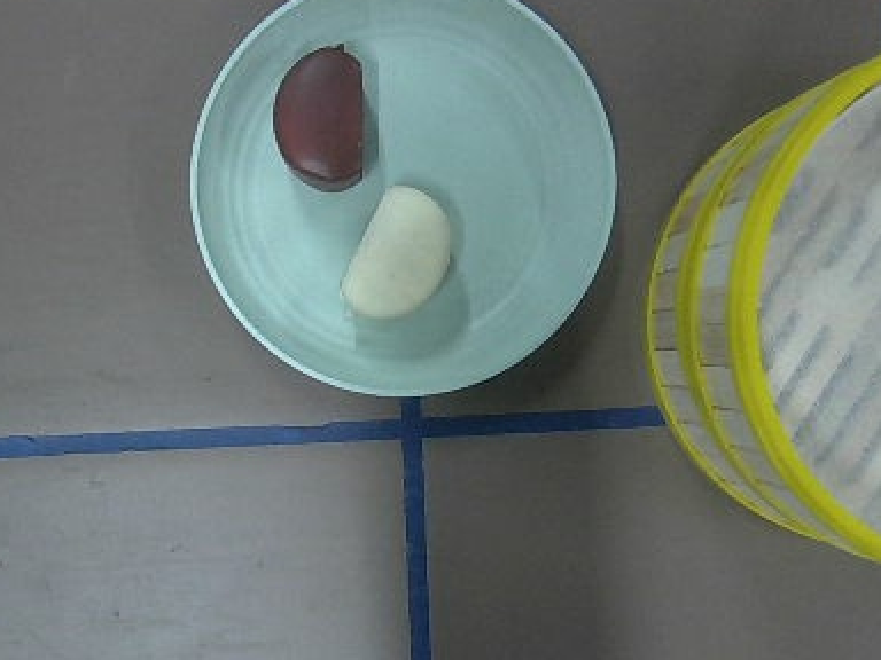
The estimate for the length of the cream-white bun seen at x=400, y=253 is 0.062 m.
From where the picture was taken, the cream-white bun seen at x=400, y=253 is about 0.482 m away.
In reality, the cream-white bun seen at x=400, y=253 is 0.041 m wide.
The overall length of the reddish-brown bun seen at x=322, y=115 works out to 0.062 m.
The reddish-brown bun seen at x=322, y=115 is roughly 0.042 m across.
